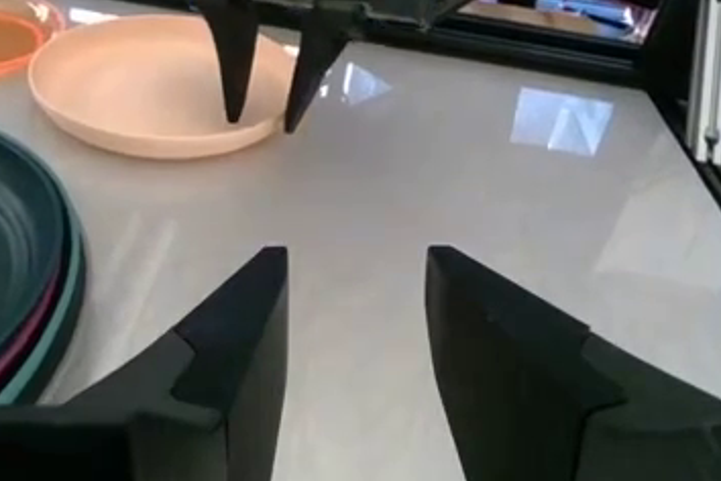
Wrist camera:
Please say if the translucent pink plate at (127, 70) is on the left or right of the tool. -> Left.
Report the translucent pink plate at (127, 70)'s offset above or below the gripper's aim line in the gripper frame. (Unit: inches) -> Down 2 inches.
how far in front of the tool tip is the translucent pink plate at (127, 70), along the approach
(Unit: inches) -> 15 inches.
